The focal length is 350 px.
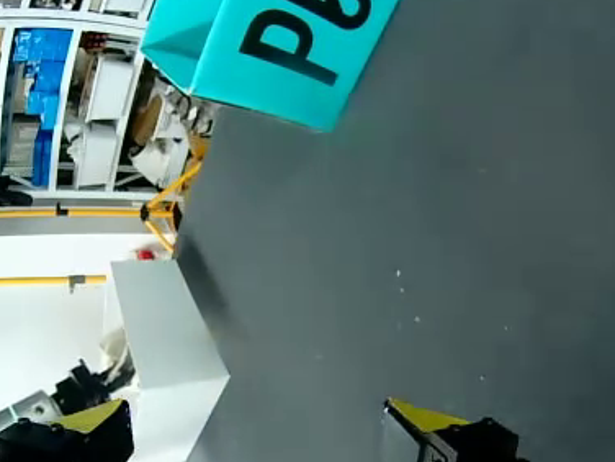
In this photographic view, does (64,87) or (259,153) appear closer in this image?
(259,153)

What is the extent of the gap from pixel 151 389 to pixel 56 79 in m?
2.048

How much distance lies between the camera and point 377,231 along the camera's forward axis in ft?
0.998

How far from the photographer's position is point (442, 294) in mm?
252

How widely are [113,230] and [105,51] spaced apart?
1216mm

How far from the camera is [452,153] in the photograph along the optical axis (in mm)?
252

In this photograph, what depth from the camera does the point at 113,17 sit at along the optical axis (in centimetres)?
146.8

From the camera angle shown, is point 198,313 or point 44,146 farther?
point 44,146

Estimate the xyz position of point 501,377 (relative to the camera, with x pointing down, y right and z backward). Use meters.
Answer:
(0.097, 0.144, -0.205)

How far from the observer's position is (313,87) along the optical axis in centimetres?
30.8

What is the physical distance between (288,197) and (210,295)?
242mm

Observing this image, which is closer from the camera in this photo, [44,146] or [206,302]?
[206,302]

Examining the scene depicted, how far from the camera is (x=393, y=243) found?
29.1 centimetres

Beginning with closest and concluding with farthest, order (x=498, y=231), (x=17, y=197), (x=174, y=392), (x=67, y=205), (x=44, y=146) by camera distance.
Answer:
(x=498, y=231) < (x=174, y=392) < (x=17, y=197) < (x=44, y=146) < (x=67, y=205)

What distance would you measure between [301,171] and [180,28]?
12.04 inches

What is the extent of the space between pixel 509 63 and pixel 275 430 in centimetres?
46.8

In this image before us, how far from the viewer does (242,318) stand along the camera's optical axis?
0.460 m

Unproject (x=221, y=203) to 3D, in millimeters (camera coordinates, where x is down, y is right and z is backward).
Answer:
(-43, -131, -522)

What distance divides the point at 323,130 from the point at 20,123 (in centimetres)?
274.7

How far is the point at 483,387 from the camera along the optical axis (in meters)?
0.213

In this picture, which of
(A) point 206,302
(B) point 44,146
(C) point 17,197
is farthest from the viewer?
(B) point 44,146

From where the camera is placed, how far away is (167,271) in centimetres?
62.3

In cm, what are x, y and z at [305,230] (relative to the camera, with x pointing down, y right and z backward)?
(-0.1, -0.3, -37.7)
